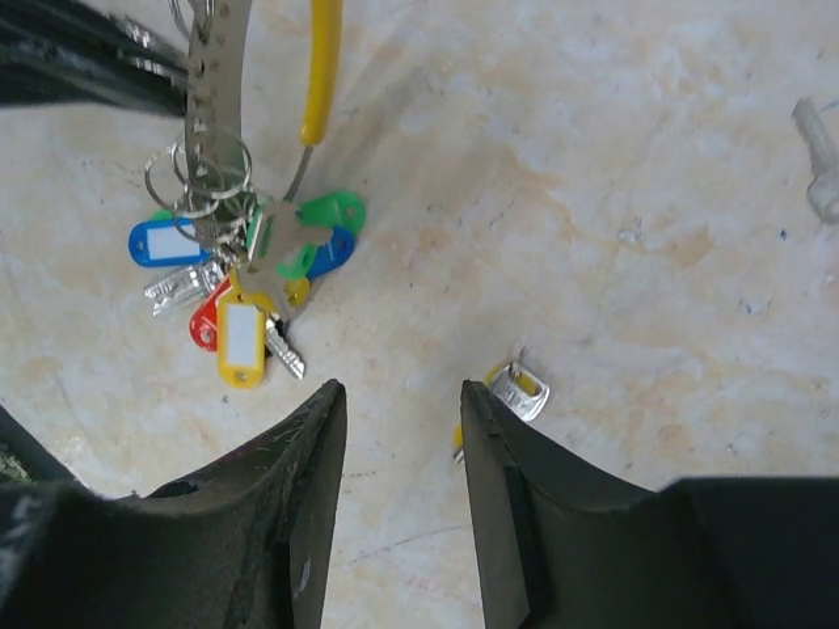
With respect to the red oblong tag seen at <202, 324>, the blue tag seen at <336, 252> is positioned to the right in the frame.
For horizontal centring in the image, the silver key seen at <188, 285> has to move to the right.
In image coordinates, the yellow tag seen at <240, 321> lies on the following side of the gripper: left.
